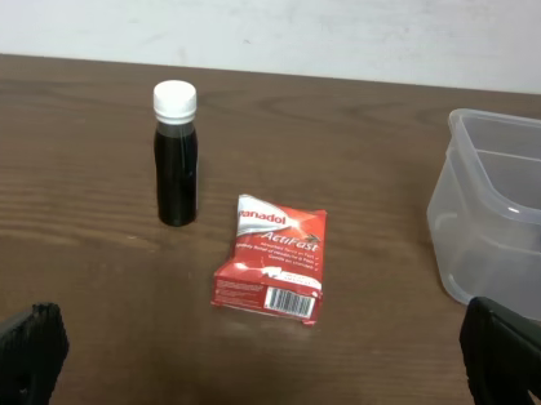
Question: 9.9 centimeters forward along the gripper axis — would that still leave it short of the container at (x=527, y=167)?
Answer: yes

Question: Should you shift left or right to be lined up with the container at (x=527, y=167)?
Answer: right

Question: Fingertips: closer than 10 centimeters to the white cap at (x=174, y=93)?
Answer: no

